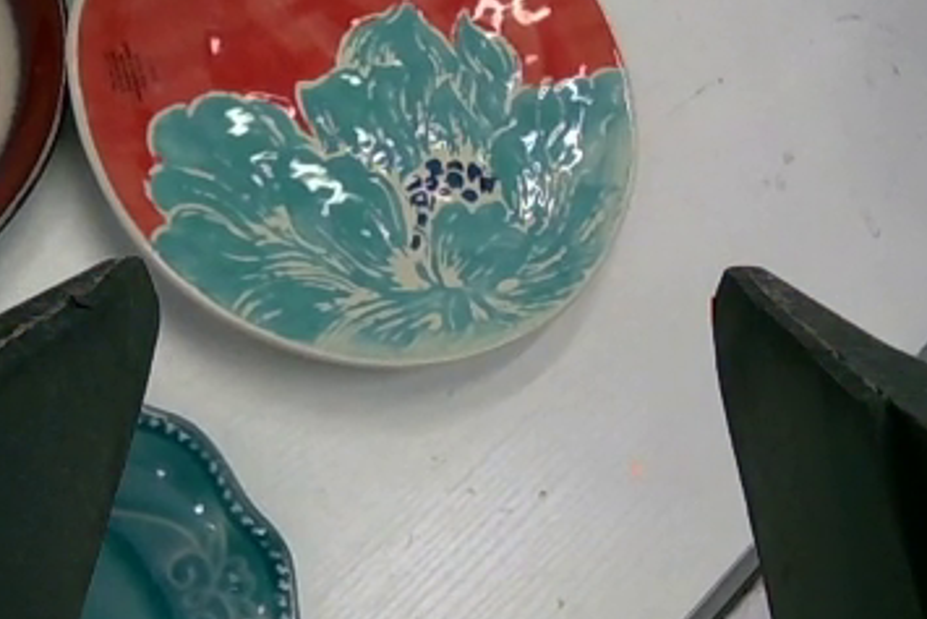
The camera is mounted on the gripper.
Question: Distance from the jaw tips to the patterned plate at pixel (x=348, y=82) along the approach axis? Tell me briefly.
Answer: I'd say 19.4 cm.

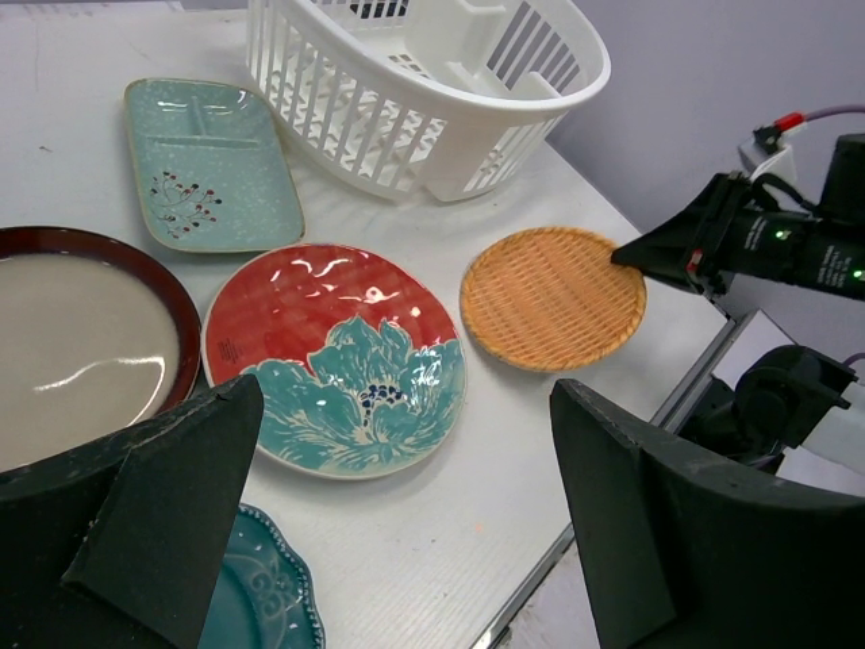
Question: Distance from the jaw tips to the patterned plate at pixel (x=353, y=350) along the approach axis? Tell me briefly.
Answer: I'd say 19.0 cm.

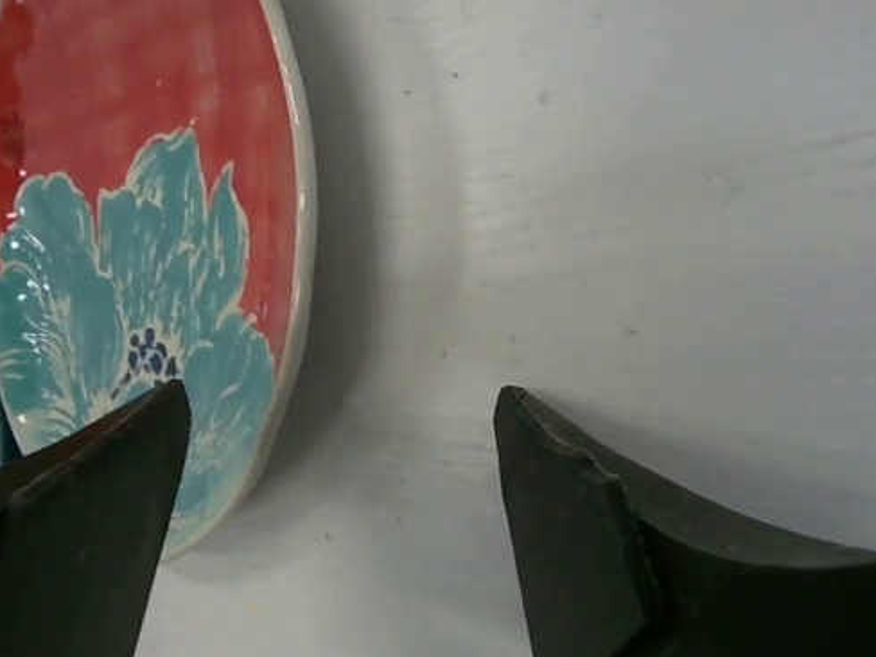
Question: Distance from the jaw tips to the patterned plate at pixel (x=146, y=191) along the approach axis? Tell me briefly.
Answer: I'd say 9.9 cm.

